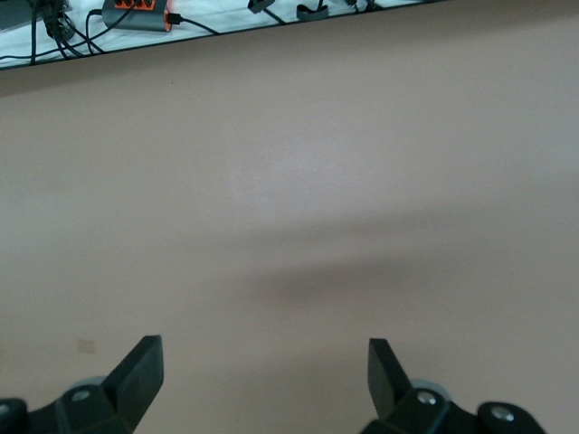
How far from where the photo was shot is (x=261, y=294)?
54.9cm

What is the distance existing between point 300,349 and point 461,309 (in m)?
0.256

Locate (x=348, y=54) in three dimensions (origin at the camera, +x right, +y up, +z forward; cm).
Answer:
(8.4, 24.2, 51.5)

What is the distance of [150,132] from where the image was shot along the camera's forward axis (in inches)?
21.34

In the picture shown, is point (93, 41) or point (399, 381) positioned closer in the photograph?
point (399, 381)

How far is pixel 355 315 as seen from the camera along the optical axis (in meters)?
0.542

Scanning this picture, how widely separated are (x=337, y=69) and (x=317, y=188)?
0.589 ft

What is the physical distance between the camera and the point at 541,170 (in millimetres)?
511

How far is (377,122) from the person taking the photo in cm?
52.0

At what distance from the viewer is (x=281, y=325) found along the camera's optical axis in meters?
0.550

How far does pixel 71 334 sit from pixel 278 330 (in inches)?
13.54

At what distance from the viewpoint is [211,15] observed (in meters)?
0.518

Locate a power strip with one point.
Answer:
(136, 13)

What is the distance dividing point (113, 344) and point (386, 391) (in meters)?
0.576

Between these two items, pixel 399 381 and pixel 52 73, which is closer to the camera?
pixel 399 381

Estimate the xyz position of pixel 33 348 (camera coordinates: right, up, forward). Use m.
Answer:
(-0.432, -0.218, 0.581)

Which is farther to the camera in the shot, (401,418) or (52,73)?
(52,73)

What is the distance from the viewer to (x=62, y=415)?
0.318 ft
